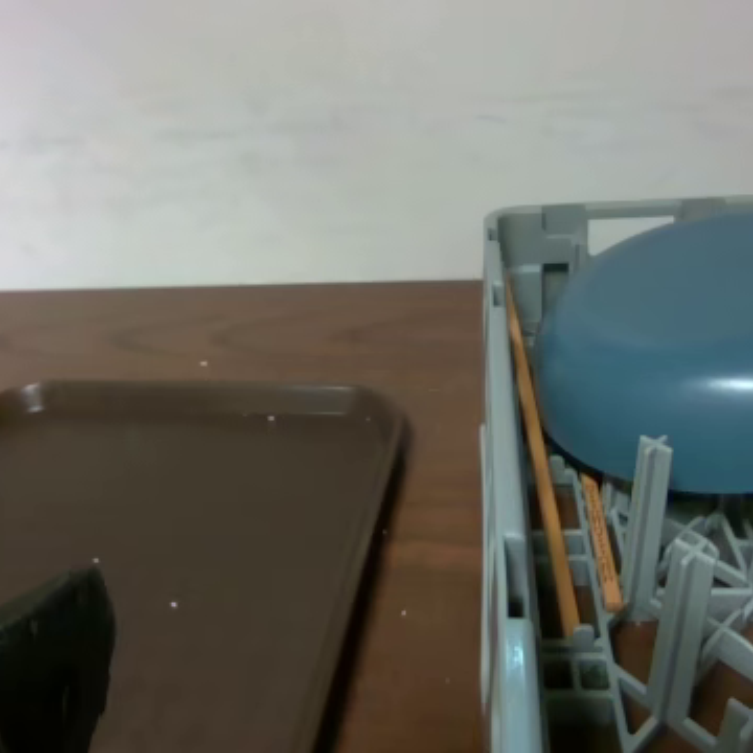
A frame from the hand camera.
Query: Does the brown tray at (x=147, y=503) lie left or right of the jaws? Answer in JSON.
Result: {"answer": "left"}
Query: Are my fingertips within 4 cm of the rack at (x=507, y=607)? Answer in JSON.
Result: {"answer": false}
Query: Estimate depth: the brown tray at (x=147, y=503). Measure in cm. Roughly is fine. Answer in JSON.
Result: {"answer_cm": 37}
